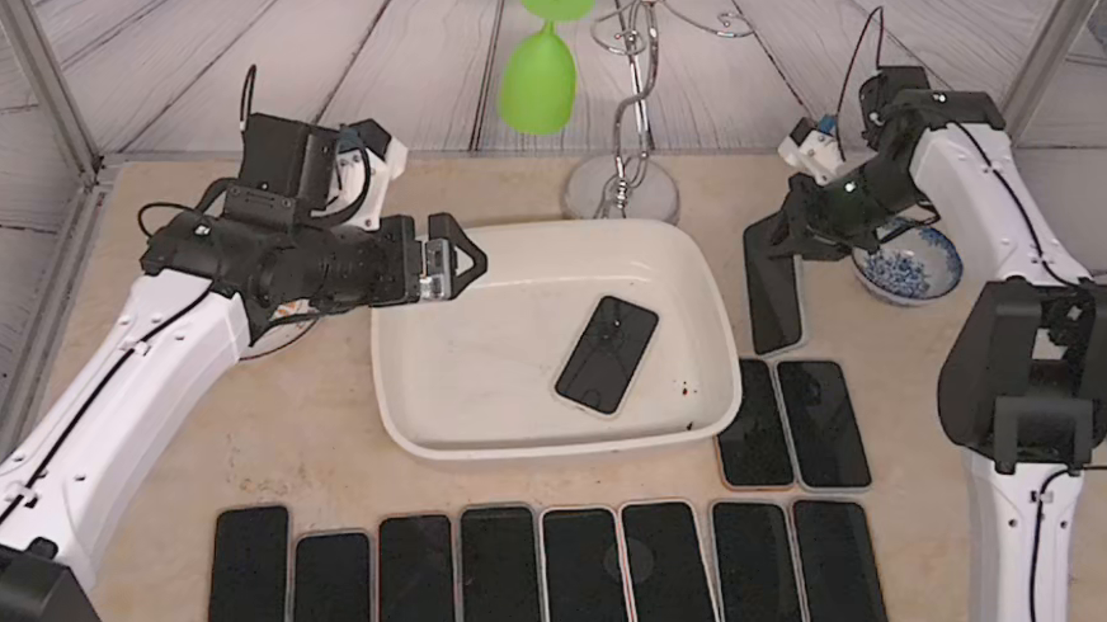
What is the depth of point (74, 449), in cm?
47.3
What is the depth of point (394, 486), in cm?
94.5
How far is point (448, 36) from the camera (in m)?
1.137
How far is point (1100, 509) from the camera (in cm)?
92.9
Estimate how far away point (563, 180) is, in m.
1.206
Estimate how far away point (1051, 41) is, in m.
1.115
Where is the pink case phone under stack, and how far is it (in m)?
(616, 328), 1.056 m
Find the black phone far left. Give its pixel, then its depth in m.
(331, 587), 0.878 m
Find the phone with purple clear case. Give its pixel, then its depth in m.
(249, 546), 0.901 m
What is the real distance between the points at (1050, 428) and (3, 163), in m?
1.049
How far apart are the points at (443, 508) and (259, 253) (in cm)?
45.4
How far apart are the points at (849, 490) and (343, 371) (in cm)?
53.0
